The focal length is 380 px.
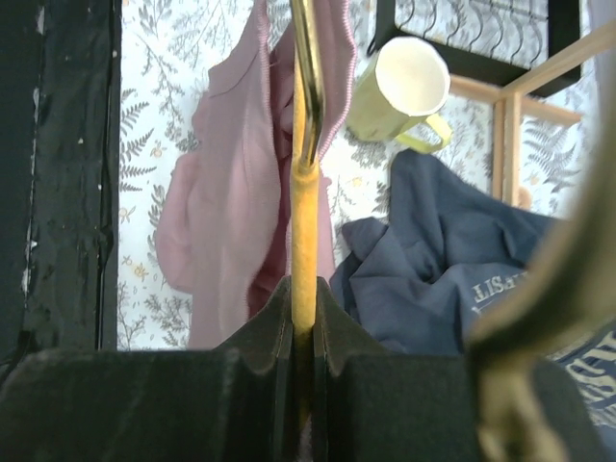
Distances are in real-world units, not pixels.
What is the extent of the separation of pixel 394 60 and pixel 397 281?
22.4 centimetres

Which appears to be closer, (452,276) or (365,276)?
(452,276)

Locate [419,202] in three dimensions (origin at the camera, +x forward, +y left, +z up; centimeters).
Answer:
(46.4, -13.6, 4.0)

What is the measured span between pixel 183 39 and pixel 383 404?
0.485m

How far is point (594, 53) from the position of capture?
1.343 feet

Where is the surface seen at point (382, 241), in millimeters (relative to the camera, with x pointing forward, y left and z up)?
(395, -77, -6)

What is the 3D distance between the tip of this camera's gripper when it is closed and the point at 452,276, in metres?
0.243

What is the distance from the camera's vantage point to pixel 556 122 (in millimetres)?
569

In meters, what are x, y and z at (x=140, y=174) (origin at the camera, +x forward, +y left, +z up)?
(0.400, 0.179, 0.064)

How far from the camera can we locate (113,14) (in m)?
0.412

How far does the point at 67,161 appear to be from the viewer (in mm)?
384

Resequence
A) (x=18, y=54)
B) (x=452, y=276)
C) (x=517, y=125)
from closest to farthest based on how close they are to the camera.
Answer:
(x=452, y=276) → (x=18, y=54) → (x=517, y=125)

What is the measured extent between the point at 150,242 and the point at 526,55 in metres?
0.572

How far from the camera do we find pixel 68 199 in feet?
1.250

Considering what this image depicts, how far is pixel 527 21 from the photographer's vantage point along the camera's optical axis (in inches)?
21.67

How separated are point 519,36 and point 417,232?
1.122 feet

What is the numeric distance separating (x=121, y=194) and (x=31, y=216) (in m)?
0.085

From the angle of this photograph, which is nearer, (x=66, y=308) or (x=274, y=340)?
(x=274, y=340)

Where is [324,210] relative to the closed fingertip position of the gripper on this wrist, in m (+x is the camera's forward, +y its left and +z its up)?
(0.297, -0.021, 0.049)

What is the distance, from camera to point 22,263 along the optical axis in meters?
0.363

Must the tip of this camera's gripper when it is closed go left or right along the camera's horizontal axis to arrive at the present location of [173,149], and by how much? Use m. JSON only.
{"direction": "left", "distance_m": 0.146}

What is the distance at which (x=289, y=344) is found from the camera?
0.266 ft

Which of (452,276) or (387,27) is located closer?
(452,276)

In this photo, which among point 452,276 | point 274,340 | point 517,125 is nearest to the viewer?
point 274,340

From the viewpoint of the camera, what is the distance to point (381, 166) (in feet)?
1.576

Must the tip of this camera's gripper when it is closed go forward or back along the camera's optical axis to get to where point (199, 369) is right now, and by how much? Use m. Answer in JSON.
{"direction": "back", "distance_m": 0.117}

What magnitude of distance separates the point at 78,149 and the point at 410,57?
0.356 metres
